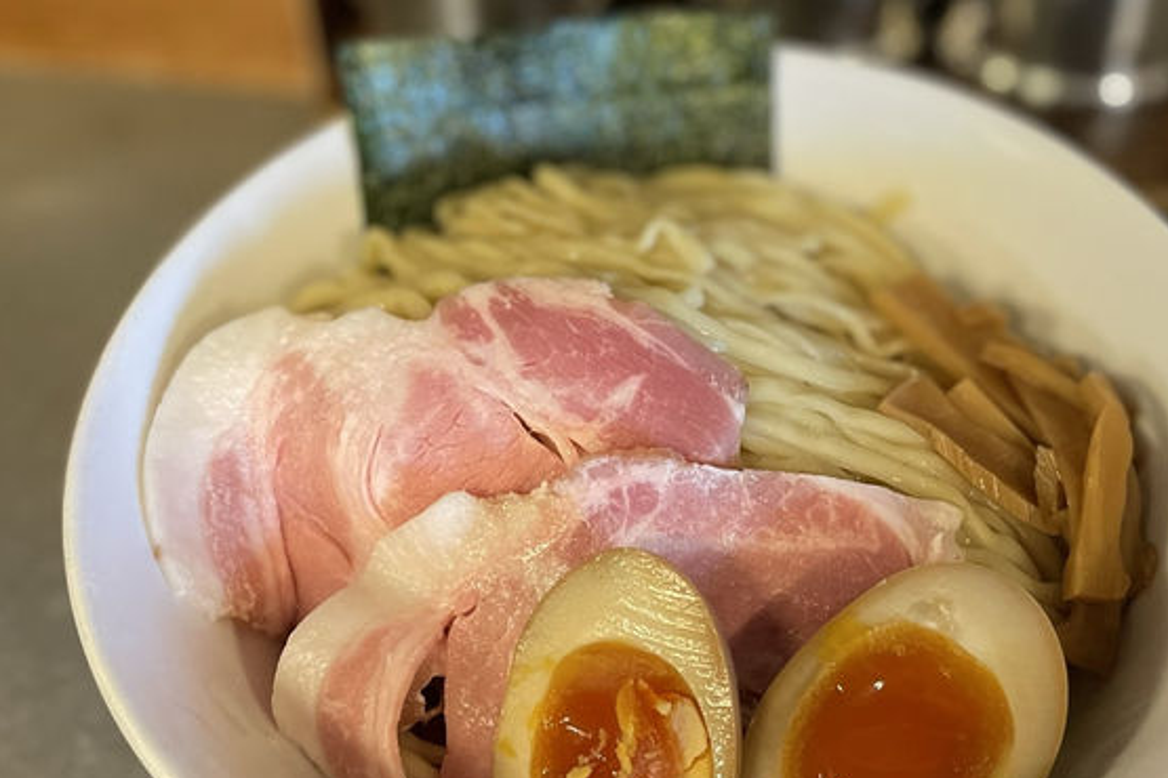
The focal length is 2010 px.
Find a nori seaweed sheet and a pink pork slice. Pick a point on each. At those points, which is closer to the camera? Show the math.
Nori seaweed sheet: pixel (556, 104), depth ≈ 43.6 cm
Pink pork slice: pixel (514, 566), depth ≈ 33.2 cm
Comparison: 33.2 < 43.6
Closer to the camera: pink pork slice
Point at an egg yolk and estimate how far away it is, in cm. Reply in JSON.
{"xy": [895, 741], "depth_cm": 30.9}
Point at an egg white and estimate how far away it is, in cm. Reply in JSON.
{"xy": [661, 633], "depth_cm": 30.7}
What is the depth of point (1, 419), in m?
0.44
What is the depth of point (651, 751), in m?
0.31
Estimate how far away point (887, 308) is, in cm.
39.1
